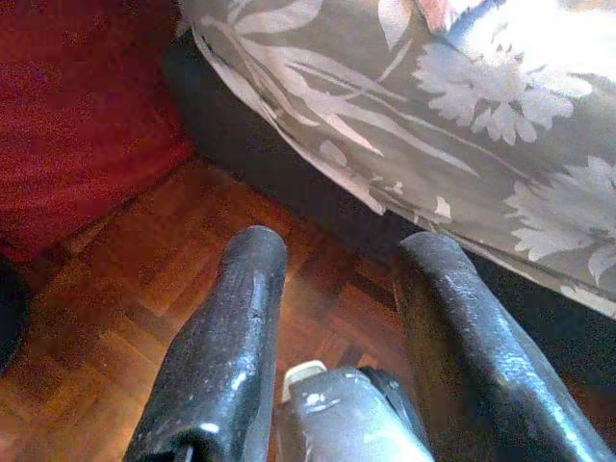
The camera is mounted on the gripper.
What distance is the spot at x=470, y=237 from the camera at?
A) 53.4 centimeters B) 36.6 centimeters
B) 36.6 centimeters
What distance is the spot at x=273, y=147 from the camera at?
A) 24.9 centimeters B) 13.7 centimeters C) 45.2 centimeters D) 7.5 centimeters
C) 45.2 centimeters
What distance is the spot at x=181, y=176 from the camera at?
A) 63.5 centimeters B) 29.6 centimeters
A) 63.5 centimeters
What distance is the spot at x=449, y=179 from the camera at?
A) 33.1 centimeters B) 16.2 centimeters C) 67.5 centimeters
A) 33.1 centimeters
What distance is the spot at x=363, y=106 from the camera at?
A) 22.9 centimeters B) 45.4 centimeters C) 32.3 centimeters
C) 32.3 centimeters
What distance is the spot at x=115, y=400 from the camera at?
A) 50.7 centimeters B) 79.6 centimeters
A) 50.7 centimeters
